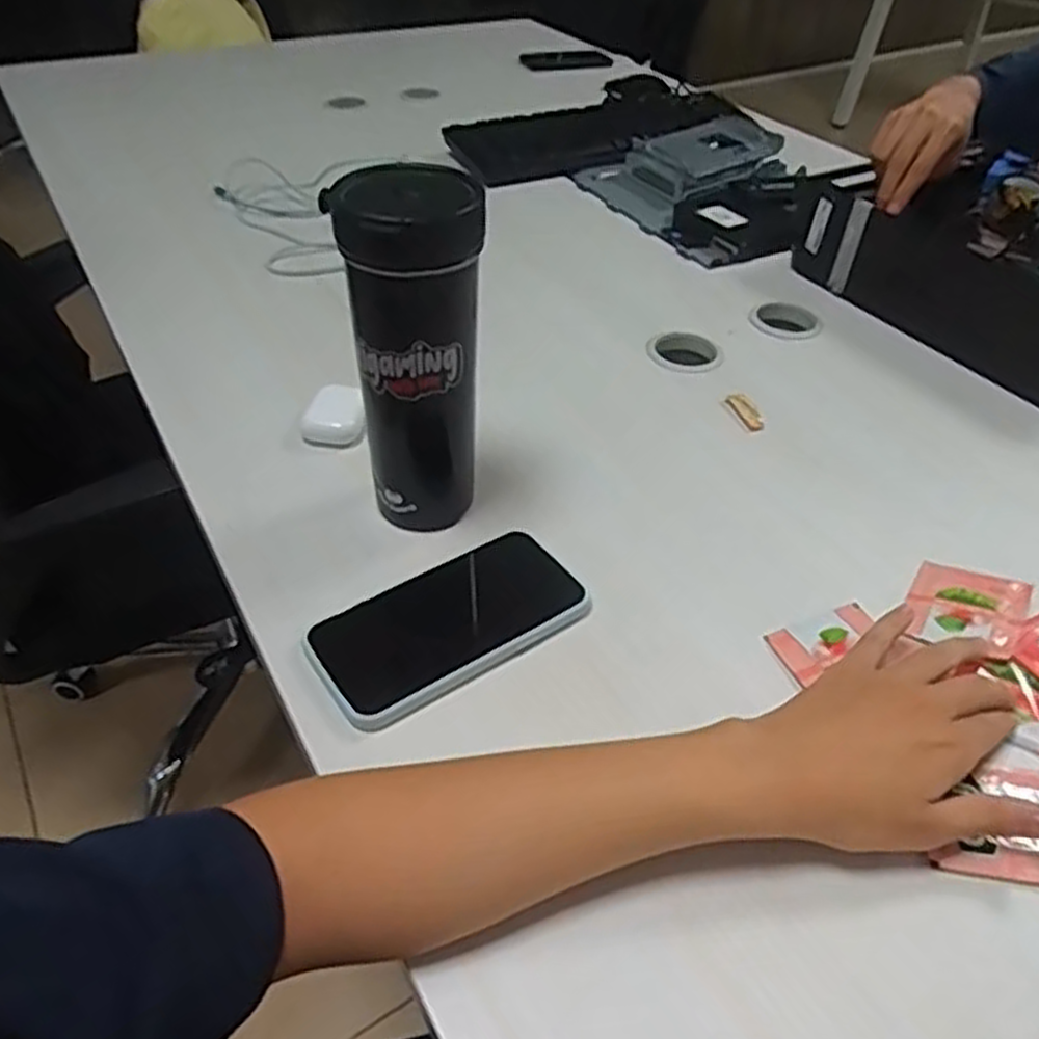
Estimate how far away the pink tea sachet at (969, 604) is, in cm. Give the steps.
Endpoints: (906, 594), (1026, 620)
Real size ≈ 7.6 cm
Apparent size = √((1026 − 906)² + (620 − 594)²) = 123 px
Focal length ≈ 830 px
Distance = focal length × real size / apparent size = 830 × 7.6 / 123 = 51.3 cm
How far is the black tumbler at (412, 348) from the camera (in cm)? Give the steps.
Endpoints: (389, 164), (457, 523)
Real size ≈ 22.4 cm
Apparent size = √((457 − 389)² + (523 − 164)²) = 365 px
Distance = focal length × real size / apparent size = 830 × 22.4 / 365 = 50.9 cm
